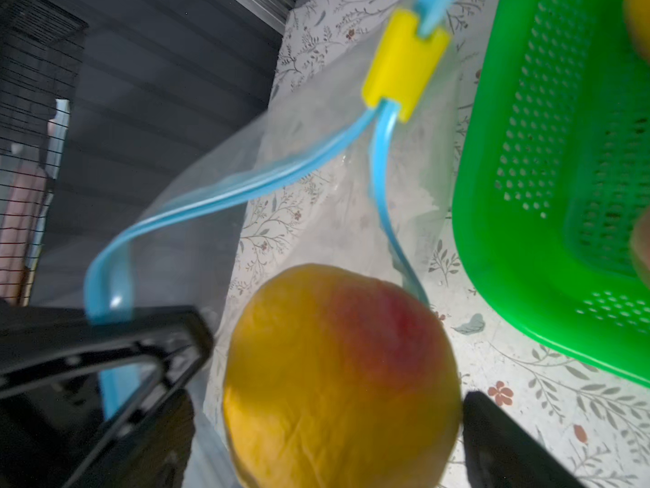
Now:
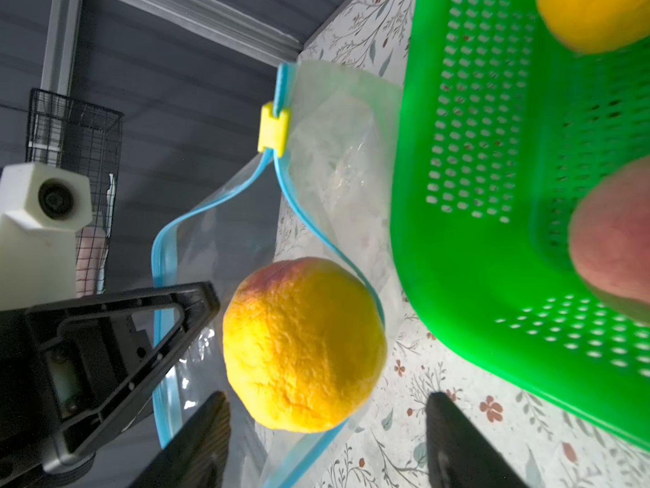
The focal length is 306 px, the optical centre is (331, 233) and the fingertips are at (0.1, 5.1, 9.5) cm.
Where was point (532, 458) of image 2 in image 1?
[541, 438]
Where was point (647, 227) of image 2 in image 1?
out of view
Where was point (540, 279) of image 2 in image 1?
[576, 275]
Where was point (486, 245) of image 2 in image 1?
[530, 237]
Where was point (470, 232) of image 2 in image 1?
[520, 222]
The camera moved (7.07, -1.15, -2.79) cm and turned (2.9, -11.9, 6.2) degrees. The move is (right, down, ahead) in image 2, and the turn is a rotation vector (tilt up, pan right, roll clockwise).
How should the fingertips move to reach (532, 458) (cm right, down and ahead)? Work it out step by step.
In image 1: (541, 438)
Lens distortion: small
With the camera's turn undone = (541, 438) rotated by (-2.9, 11.9, -6.2) degrees = (694, 474)
Shift in x = 694 - 532 = 162 px
Pixels from centre = 694 - 331 = 363 px
Depth = (focal length * move right - pixels from centre * move ahead) / shift = (306 * 7.07 - 363 * (-2.79)) / 162 = (2163.42 - (-1012.77)) / 162 = 3176.19 / 162 = 19.6 cm
Right of the camera ~ 13.0 cm
Down from the camera ~ 13.5 cm
Offset = (right, down, depth) - fingertips = (13.0, 13.5, 19.6) - (0.1, 5.1, 9.5) = (12.9, 8.4, 10.1) cm
Is that point where the fingertips would close? no
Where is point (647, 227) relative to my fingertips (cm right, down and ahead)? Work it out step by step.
In image 1: out of view, so can't triangulate
Depth ~ 11.1 cm
Right of the camera = (x - centre x) * depth / focal length = (647 - 331) * 11.1 / 306 = 11.5 cm
Down from the camera = (y - centre y) * depth / focal length = (227 - 233) * 11.1 / 306 = -0.2 cm
Offset = (right, down, depth) - fingertips = (11.5, -0.2, 11.1) - (0.1, 5.1, 9.5) = (11.4, -5.3, 1.6) cm
Is that point where the fingertips would close? no
